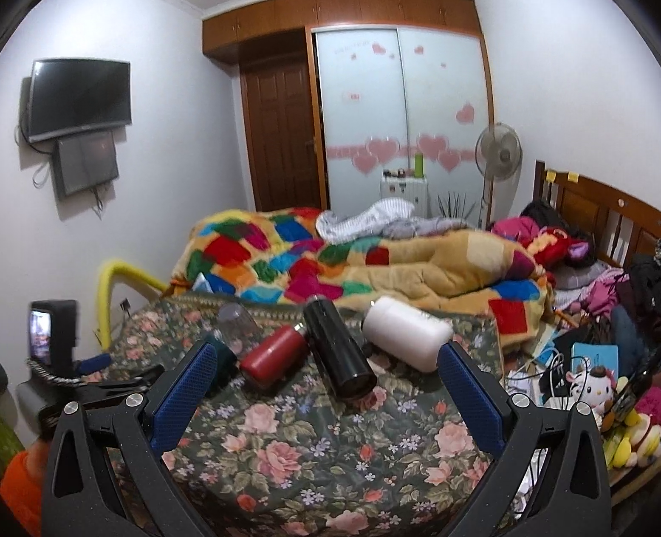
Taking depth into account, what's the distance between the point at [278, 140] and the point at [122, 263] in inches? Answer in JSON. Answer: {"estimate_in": 82.7}
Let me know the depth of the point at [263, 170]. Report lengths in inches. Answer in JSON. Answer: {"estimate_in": 109.5}
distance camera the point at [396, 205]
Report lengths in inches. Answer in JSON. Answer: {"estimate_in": 44.6}
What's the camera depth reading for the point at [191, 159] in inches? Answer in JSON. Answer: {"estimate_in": 71.7}
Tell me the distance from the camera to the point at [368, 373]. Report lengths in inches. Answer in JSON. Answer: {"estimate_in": 12.9}
